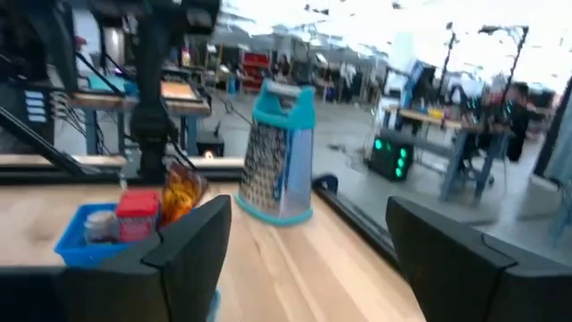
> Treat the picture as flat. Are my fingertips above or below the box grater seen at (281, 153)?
below
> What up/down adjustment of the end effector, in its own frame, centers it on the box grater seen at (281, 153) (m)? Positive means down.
0.115
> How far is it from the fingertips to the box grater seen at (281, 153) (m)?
0.407
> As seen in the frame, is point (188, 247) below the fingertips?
yes
